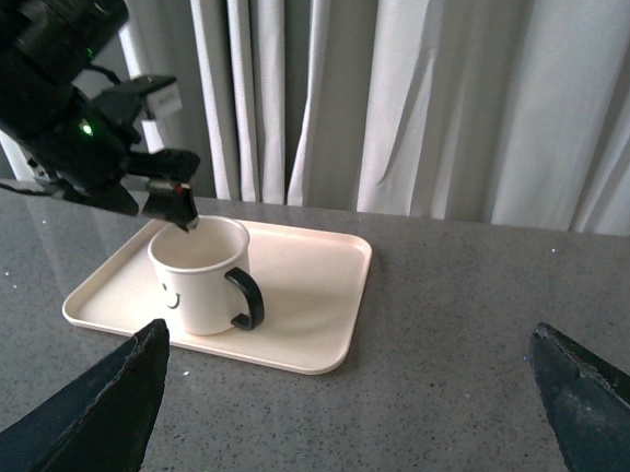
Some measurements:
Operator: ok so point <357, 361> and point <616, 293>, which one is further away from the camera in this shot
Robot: point <616, 293>
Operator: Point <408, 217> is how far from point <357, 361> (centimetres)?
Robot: 28.7 centimeters
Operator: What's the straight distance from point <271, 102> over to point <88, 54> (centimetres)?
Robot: 31.6 centimeters
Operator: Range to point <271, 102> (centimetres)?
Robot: 56.7 centimeters
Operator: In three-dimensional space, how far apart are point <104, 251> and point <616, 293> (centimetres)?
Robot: 61.7 centimeters
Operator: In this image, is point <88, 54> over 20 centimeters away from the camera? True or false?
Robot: true
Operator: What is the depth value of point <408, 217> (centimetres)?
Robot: 63.2 centimeters
